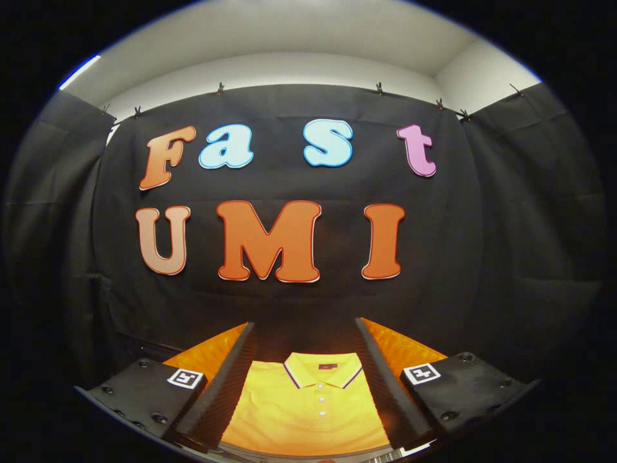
I want to know how far the spot at pixel (x=301, y=302) is from the camera.
(1) 11.2 cm
(2) 74.3 cm
(3) 39.5 cm
(4) 21.0 cm
(2) 74.3 cm

i need the depth for the spot at pixel (x=259, y=281)
(1) 73.7 cm
(2) 159.9 cm
(1) 73.7 cm

Camera distance of the spot at pixel (x=301, y=203)?
(1) 75.2 cm
(2) 144.6 cm
(1) 75.2 cm

What is the distance between the camera and the spot at pixel (x=443, y=184)?
(1) 42.4 cm
(2) 79.1 cm
(3) 22.7 cm
(2) 79.1 cm

Can you measure the spot at pixel (x=301, y=203) to the spot at pixel (x=171, y=301)?
(1) 75.2 cm
(2) 123.9 cm
(1) 75.2 cm

Does the spot at pixel (x=346, y=244) lie beyond 200 cm of the camera?
(1) Yes
(2) No
(2) No

